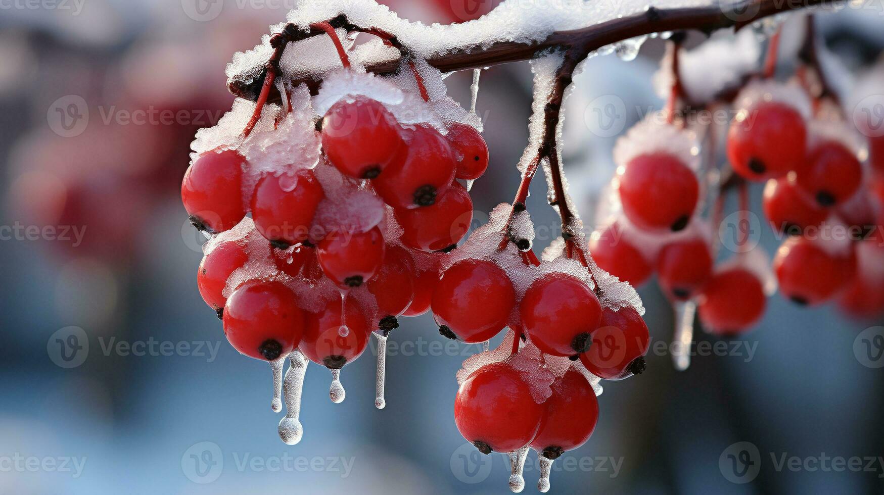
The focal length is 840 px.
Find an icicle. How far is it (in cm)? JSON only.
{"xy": [292, 399], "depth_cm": 10.8}
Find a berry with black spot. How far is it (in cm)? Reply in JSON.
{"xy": [473, 300], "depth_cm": 9.2}
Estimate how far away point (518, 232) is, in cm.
9.9
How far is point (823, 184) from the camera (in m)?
0.130
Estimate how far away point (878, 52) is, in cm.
16.1
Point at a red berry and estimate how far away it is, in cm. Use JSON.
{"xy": [497, 409], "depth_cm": 9.4}
